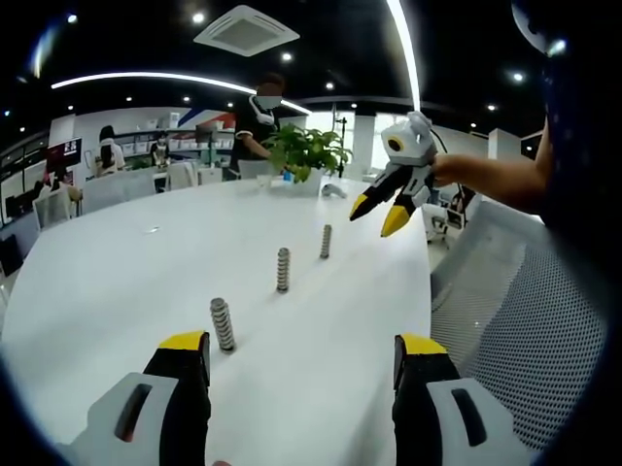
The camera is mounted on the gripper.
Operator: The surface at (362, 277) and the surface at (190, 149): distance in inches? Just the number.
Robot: 208.4
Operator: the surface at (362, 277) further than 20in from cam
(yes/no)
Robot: No
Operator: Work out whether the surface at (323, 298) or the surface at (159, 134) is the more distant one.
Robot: surface at (159, 134)
